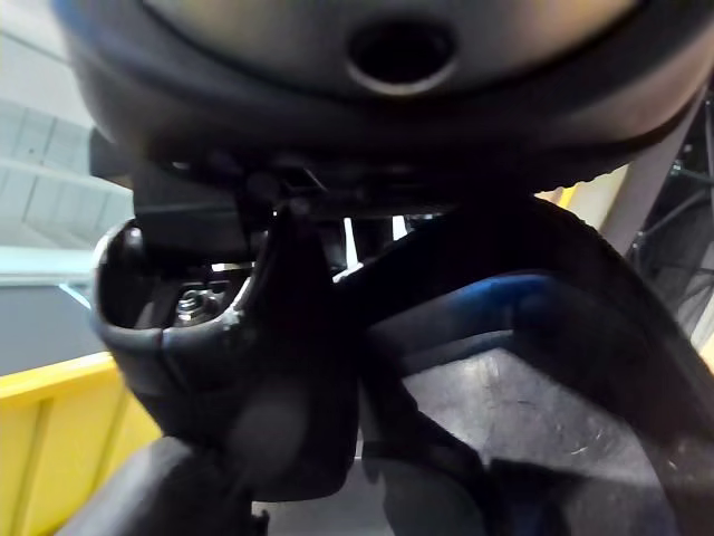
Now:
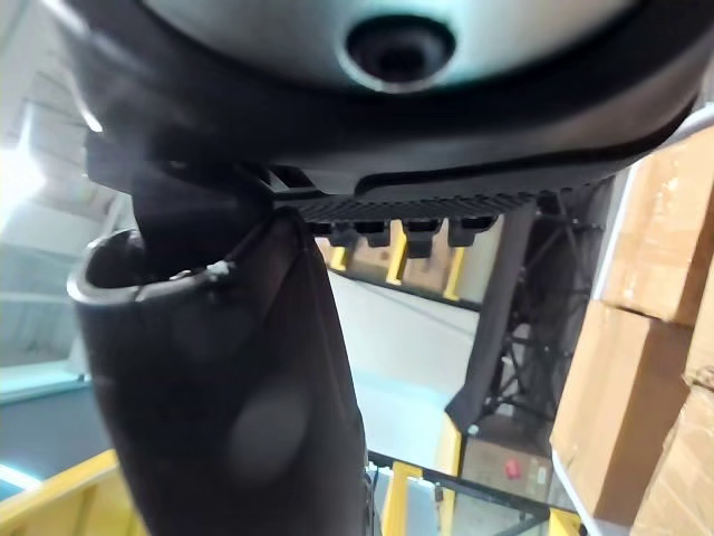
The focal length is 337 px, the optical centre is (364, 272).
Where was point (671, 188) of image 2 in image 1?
out of view
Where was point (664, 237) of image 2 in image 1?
out of view
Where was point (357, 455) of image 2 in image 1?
moved
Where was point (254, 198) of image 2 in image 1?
on the gripper
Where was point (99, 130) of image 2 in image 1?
moved
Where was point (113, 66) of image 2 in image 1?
on the gripper
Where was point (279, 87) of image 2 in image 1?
on the gripper
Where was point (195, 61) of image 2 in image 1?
on the gripper
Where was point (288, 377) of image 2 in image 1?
on the gripper
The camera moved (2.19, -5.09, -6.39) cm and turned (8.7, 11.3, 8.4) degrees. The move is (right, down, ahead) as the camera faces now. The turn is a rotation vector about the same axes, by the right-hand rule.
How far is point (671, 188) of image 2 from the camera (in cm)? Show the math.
Same point in image 1: out of view, so can't triangulate
Depth by eye ≈ 42.4 cm
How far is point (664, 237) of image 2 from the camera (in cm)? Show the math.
Same point in image 1: out of view, so can't triangulate
Depth by eye ≈ 41.5 cm
